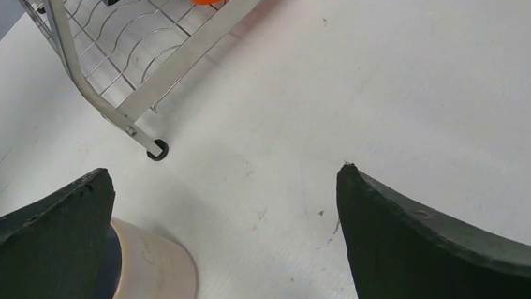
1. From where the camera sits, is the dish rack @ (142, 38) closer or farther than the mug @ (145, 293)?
farther
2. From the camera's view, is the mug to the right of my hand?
No.
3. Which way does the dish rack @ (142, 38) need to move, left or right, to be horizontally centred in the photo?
right
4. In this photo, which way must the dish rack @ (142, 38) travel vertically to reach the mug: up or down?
down
